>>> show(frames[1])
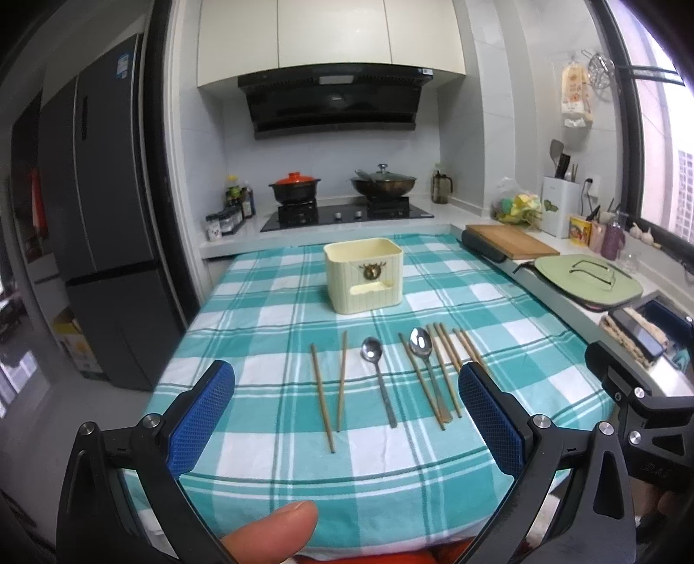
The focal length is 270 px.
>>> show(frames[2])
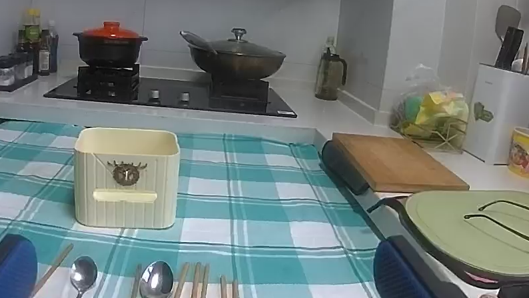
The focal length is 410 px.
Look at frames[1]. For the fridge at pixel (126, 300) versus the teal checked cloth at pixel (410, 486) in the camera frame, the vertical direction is up.
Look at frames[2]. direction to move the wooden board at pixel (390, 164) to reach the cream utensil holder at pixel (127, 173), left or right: left
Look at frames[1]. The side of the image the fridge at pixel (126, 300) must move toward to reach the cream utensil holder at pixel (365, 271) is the right.
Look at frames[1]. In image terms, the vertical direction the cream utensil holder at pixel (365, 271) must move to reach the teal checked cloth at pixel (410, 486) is down.
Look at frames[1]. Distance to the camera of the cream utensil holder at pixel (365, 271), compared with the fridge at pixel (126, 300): closer.
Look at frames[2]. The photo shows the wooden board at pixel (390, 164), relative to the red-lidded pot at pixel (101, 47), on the right.
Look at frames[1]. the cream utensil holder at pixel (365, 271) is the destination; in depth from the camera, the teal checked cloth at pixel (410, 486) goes farther
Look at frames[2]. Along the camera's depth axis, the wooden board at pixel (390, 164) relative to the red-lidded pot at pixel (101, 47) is closer.
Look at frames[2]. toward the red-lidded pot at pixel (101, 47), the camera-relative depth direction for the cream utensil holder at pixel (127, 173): farther
